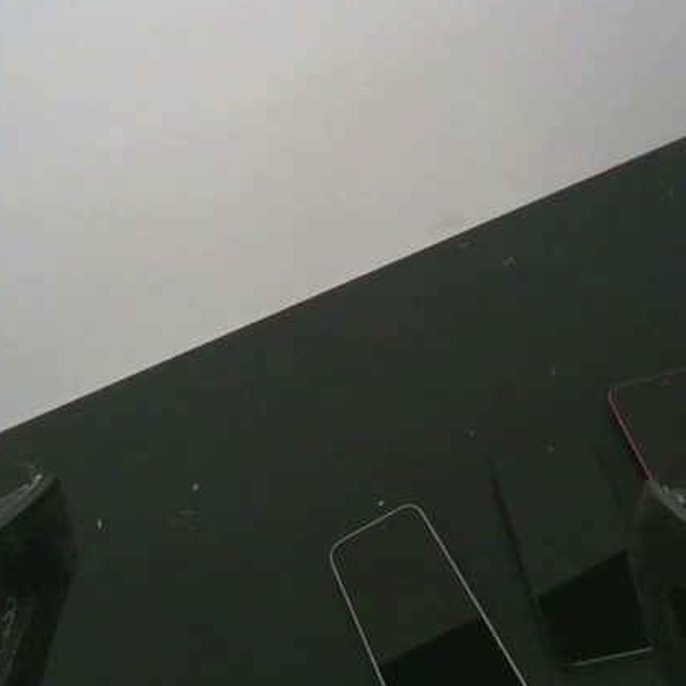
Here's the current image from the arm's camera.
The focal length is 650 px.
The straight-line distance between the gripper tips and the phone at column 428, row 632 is 34 cm.
